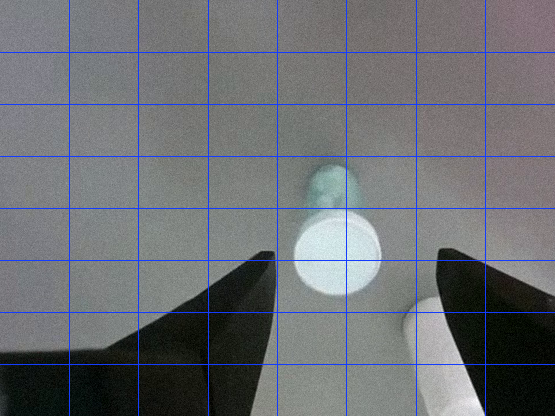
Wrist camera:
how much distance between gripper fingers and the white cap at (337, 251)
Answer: 1.3 cm
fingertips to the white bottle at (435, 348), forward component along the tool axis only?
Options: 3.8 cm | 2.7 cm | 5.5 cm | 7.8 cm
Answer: 3.8 cm
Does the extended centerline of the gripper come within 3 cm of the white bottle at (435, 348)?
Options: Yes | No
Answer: No
